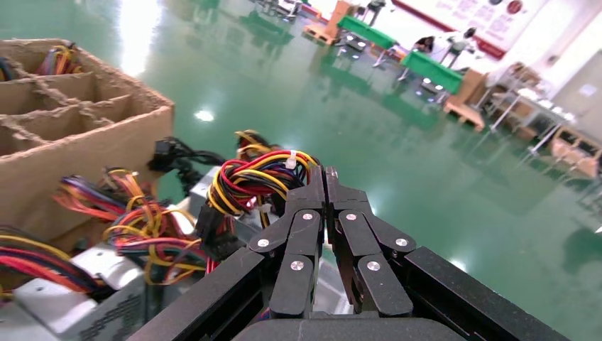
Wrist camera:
> Does pixel (28, 170) lie farther from the camera than pixel (557, 28)?
Nope
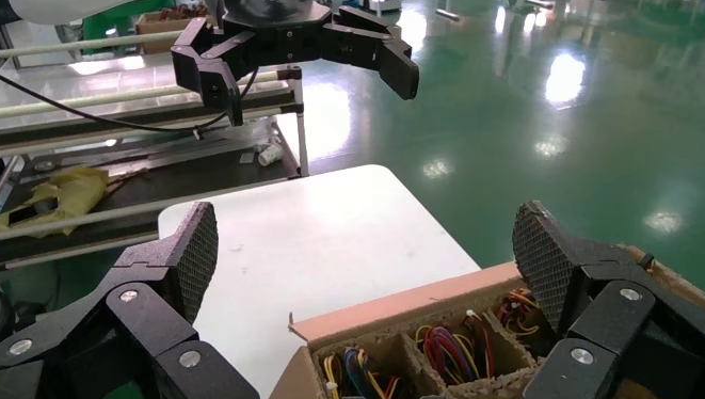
> Does pixel (372, 331) lie farther from the camera than pixel (676, 115)?
Nope
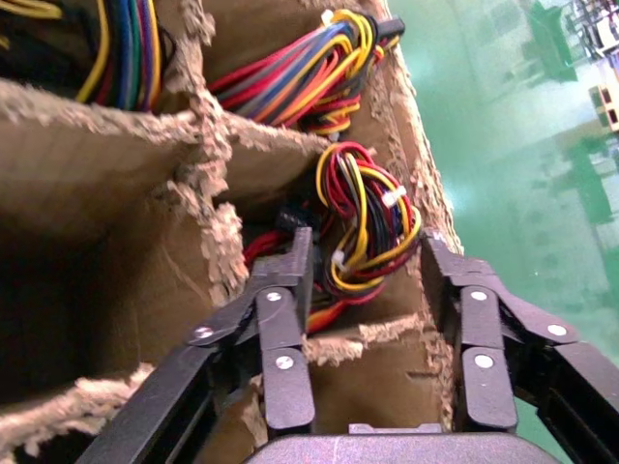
> Does pixel (241, 178) lie farther from the camera than pixel (82, 175)?
Yep
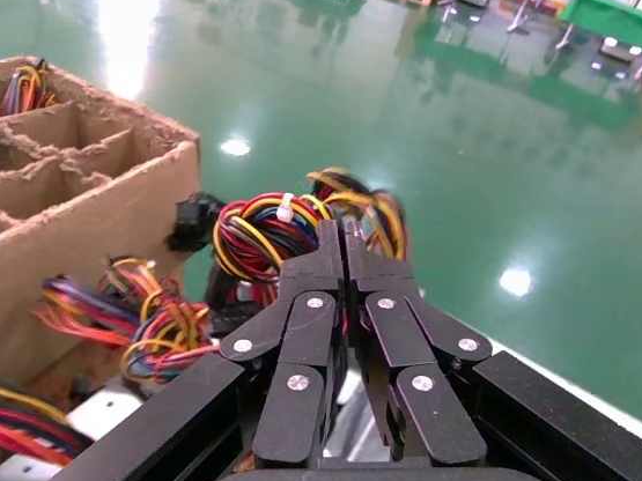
> Does pixel (95, 251) lie farther from the camera than pixel (591, 20)?
Nope
